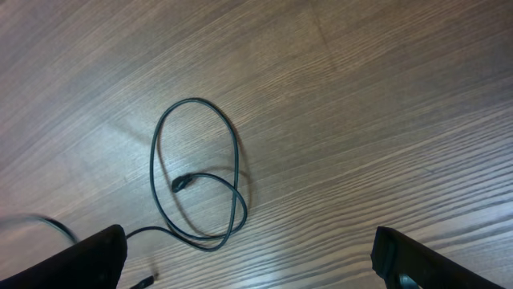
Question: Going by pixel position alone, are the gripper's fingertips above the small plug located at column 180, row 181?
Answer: No.

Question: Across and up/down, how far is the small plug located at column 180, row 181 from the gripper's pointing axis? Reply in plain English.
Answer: You'd move 0.118 m left and 0.155 m down.

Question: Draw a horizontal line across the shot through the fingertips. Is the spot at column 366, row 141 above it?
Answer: Yes.

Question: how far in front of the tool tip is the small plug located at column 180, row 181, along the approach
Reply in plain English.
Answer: About 0.279 m.

